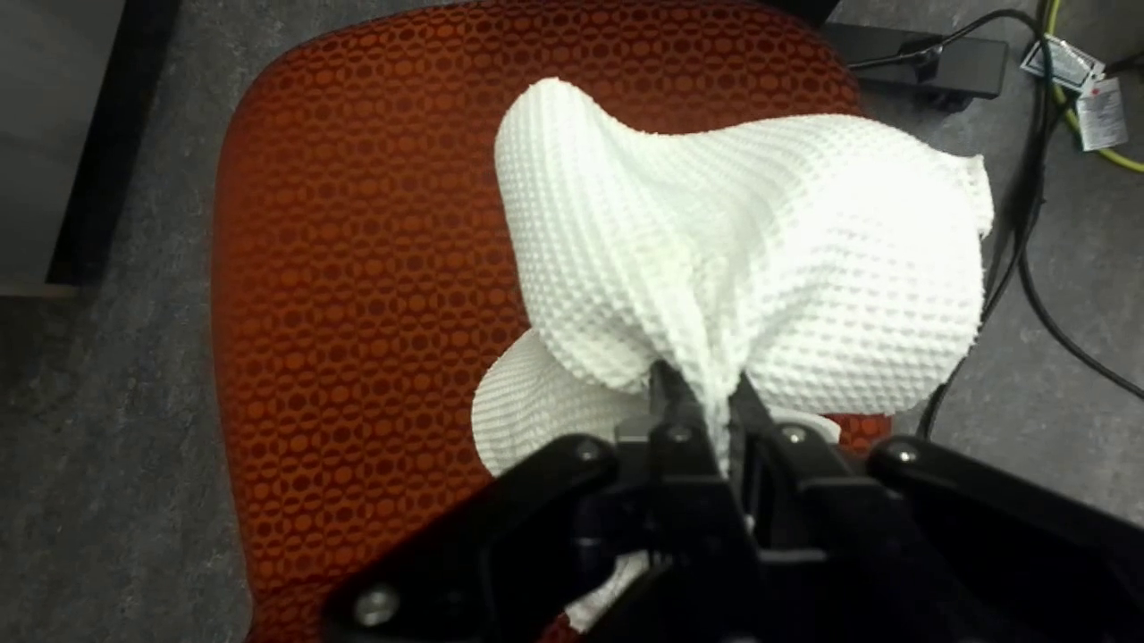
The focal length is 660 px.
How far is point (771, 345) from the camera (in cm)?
15.6
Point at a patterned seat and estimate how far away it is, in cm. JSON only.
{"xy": [358, 267], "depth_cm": 46.9}
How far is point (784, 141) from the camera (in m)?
0.175
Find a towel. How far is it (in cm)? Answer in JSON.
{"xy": [831, 251], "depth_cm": 15.4}
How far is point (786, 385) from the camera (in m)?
0.158
